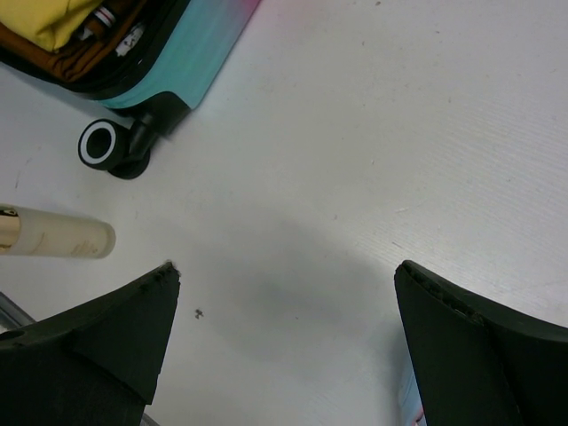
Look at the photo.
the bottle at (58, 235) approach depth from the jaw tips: 116 mm.
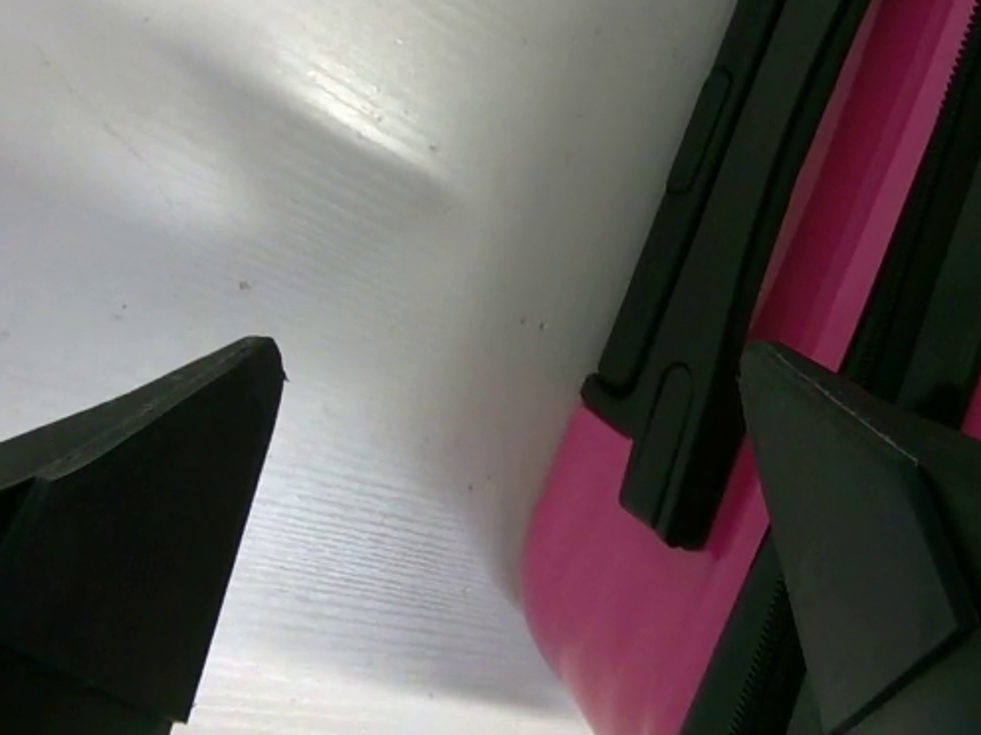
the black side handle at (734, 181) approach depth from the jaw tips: 66 mm.
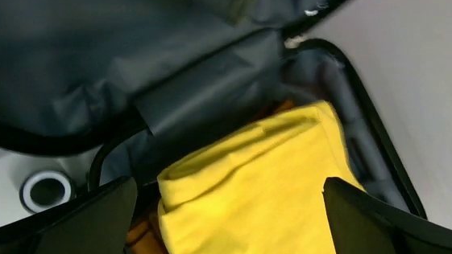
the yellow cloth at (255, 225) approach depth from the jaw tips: 83 mm.
